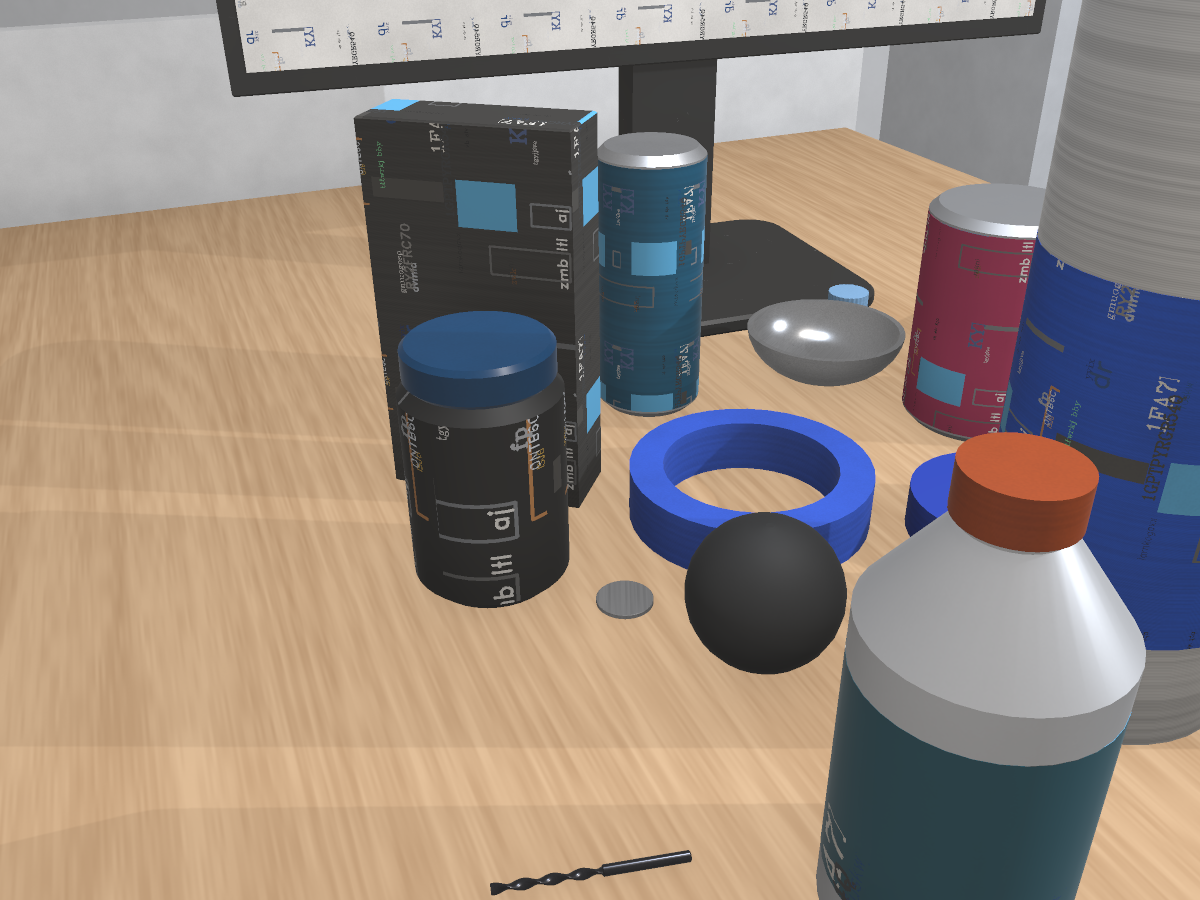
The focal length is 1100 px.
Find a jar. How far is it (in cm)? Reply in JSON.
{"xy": [484, 456], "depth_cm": 38.9}
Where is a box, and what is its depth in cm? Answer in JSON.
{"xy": [488, 238], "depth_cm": 44.0}
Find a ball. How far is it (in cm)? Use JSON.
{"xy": [765, 593], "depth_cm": 36.2}
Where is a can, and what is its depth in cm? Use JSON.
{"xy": [650, 270], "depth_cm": 52.3}
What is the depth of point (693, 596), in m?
0.38
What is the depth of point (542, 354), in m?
0.39
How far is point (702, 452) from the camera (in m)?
0.51
